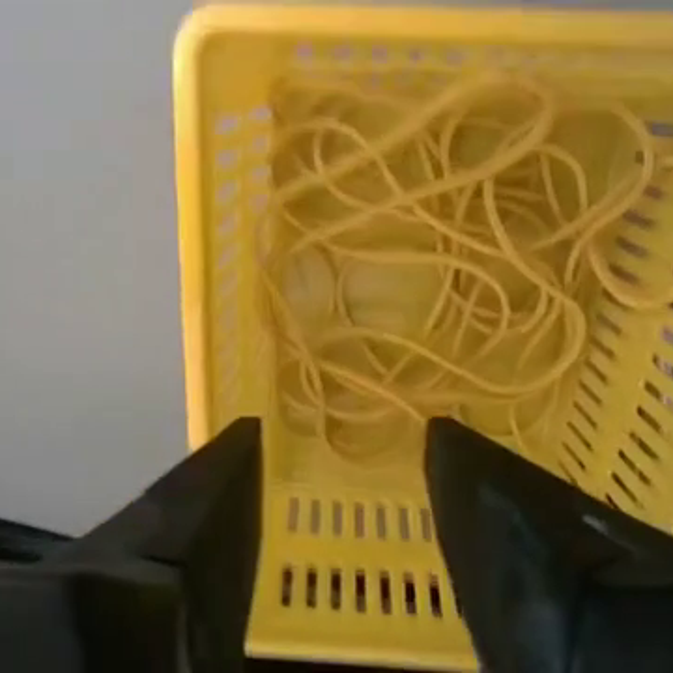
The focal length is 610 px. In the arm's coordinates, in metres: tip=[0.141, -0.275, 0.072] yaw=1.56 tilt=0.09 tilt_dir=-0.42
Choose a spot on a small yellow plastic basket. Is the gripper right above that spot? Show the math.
Small yellow plastic basket: at (227, 281)
Going straight down, the gripper lands at: (332, 308)
Gap right in the picture ≈ -0.024 m
Gap up in the picture ≈ 0.021 m
Picture right, in the arm's axes = (cos(yaw), sin(yaw)) = (cos(1.56), sin(1.56)) = (0.011, 1.000)
Picture up, in the arm's axes = (-sin(yaw), cos(yaw)) = (-1.000, 0.011)
Move = gap right * picture right + gap up * picture up = -0.024 * (0.011, 1.000) + 0.021 * (-1.000, 0.011) = (-0.021, -0.024) m
New position = tip + move = (0.141, -0.275) + (-0.021, -0.024) = (0.120, -0.299) m
Distance to move = sqrt((-0.021)^2 + (-0.024)^2) = 0.032 m
Lined up (within 0.02 m)? 0.032 >= 0.02, so no
